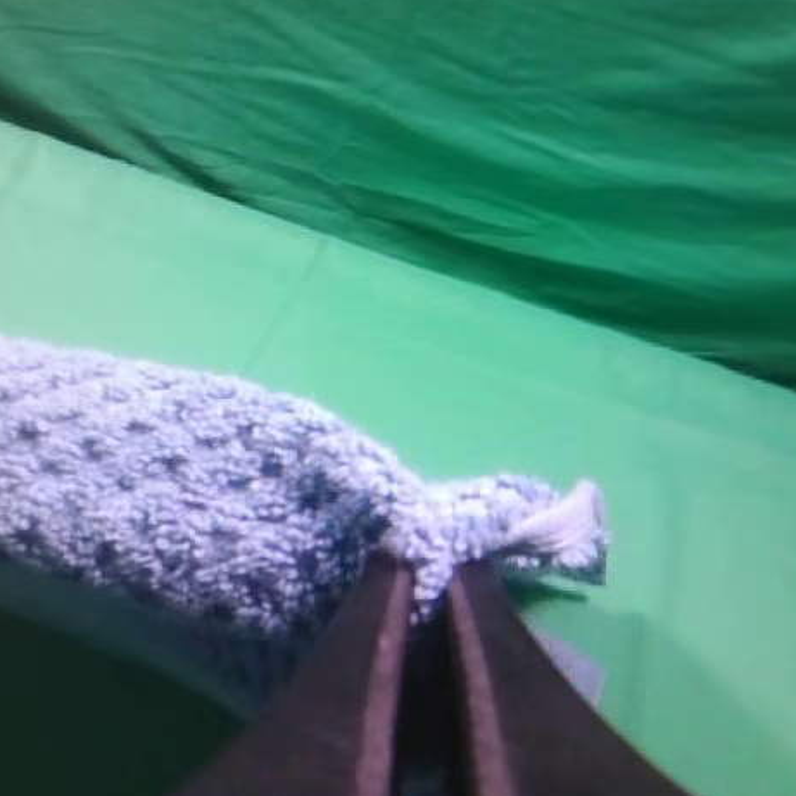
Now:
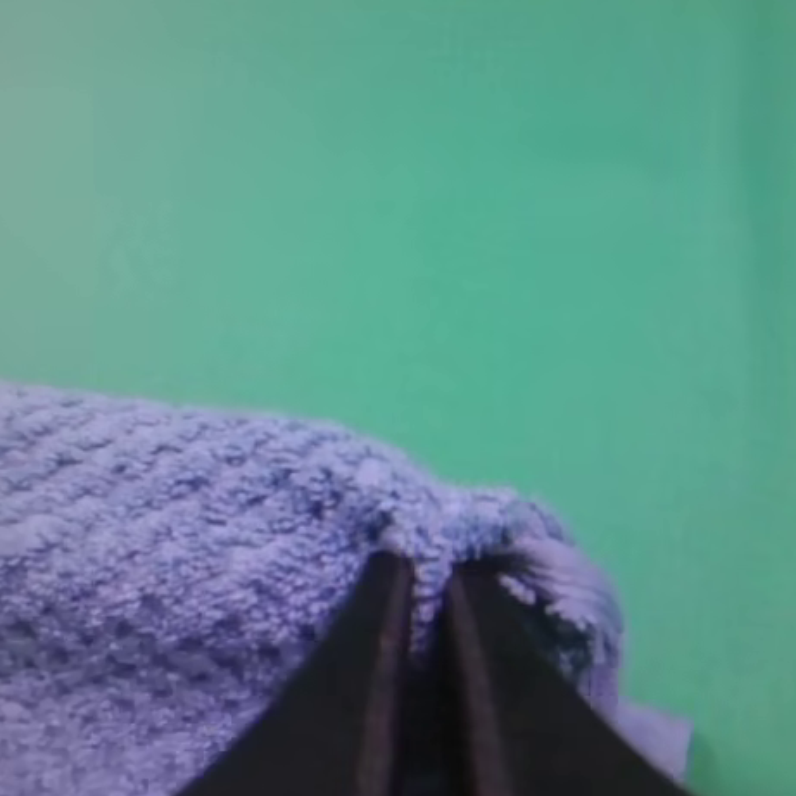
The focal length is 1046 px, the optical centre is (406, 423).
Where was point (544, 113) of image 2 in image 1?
[546, 583]
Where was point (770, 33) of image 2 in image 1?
[678, 550]
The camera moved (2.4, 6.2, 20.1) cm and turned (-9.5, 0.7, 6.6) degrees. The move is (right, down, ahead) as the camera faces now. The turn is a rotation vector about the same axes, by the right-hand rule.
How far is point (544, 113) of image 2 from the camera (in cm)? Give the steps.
In image 1: (546, 583)
Lens distortion: small
Without the rotation = (546, 583) rotated by (9.5, -0.7, -6.6) degrees = (539, 392)
Disparity in y = 392 − 113 = 279 px
Pixels from centre = 392 − 423 = -31 px
Depth = (focal length × move down − pixels from centre × move ahead) ÷ disparity = (1046 × 6.2 − (-31) × 20.1) ÷ 279 = (6485.2 − (-623.1)) ÷ 279 = 7108.3 ÷ 279 = 25.5 cm
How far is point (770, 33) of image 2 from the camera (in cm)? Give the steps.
In image 1: (678, 550)
Lens distortion: small
Without the rotation = (678, 550) rotated by (9.5, -0.7, -6.6) degrees = (666, 345)
Disparity in y = 345 − 33 = 312 px
Pixels from centre = 345 − 423 = -78 px
Depth = (focal length × move down − pixels from centre × move ahead) ÷ disparity = (1046 × 6.2 − (-78) × 20.1) ÷ 312 = (6485.2 − (-1567.8)) ÷ 312 = 8053 ÷ 312 = 25.8 cm
